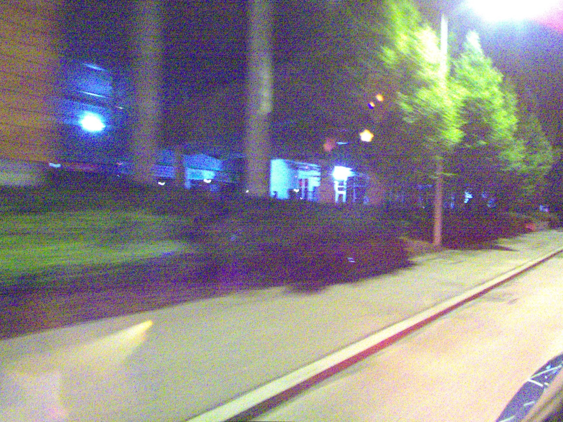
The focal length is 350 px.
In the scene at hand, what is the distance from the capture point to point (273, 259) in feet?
23.1

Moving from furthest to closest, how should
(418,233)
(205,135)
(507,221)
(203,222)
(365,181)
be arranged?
(205,135) > (507,221) > (418,233) > (365,181) > (203,222)

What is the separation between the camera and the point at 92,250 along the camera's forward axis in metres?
4.62

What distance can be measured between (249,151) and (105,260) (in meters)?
9.22

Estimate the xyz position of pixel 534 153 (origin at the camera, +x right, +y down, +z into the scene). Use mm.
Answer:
(12760, -2817, 18580)

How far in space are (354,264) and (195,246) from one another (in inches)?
145

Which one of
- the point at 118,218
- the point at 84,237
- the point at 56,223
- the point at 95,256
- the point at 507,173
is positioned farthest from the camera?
the point at 507,173

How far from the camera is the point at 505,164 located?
15315 millimetres

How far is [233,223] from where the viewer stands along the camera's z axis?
738cm

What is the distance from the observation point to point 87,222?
17.8 ft

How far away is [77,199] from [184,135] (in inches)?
752

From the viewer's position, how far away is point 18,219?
523 centimetres

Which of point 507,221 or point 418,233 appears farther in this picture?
point 507,221

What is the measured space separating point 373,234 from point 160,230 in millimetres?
7004

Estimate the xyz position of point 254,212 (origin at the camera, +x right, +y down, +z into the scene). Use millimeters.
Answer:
(-690, 34, 8845)

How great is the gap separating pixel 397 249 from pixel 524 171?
483 inches

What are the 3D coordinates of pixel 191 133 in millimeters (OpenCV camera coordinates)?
(-6304, -5172, 23923)

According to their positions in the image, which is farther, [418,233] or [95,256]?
[418,233]

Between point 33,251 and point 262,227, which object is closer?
point 33,251

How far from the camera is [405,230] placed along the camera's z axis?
477 inches

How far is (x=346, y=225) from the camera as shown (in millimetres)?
9294

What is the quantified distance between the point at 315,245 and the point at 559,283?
502cm

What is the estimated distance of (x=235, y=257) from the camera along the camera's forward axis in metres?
6.10
